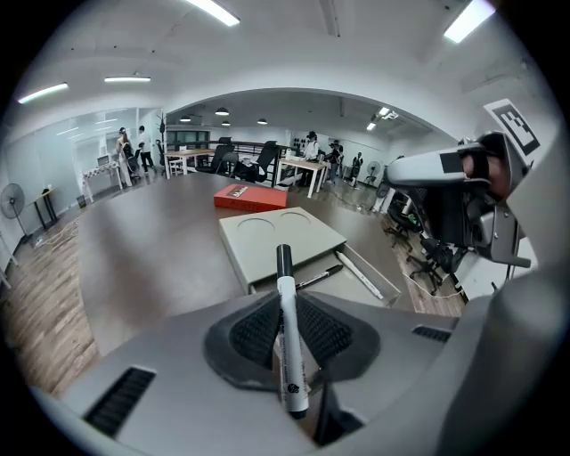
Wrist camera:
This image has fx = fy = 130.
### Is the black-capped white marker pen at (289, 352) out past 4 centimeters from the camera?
Yep.

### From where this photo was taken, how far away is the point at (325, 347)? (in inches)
2.7 inches.

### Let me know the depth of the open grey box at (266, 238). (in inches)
10.0 inches.

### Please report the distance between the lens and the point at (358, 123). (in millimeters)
4123 millimeters.

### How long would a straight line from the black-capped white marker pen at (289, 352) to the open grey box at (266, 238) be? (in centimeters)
19.0 centimeters.

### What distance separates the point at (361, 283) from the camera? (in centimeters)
24.1 centimeters.

